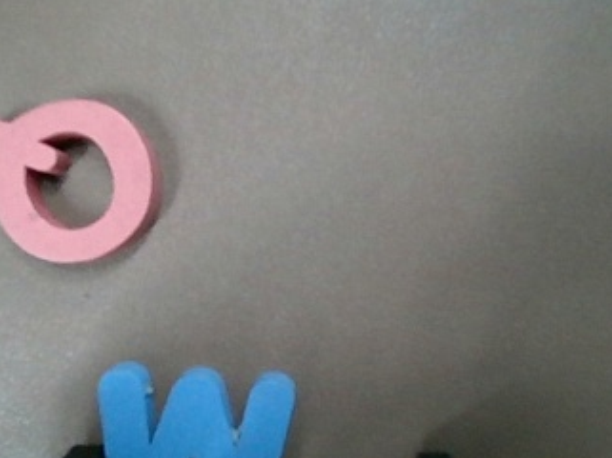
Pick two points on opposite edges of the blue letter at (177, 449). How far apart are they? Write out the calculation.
Physical span ~ 3.5 cm
Opposite edges: (103, 444), (280, 457)
Span in pixels = sqrt((280 - 103)**2 + (457 - 444)**2) = 177 px
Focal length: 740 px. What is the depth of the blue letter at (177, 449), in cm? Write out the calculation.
Depth = focal length * physical span / span in pixels = 740 * 3.5 / 177 = 14.6 cm
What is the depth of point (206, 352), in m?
0.149
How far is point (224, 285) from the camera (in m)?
0.149
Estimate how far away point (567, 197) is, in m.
0.147
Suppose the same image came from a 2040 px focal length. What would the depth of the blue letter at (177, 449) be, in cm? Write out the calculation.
Depth = focal length * physical span / span in pixels = 2040 * 3.5 / 177 = 40.3 cm
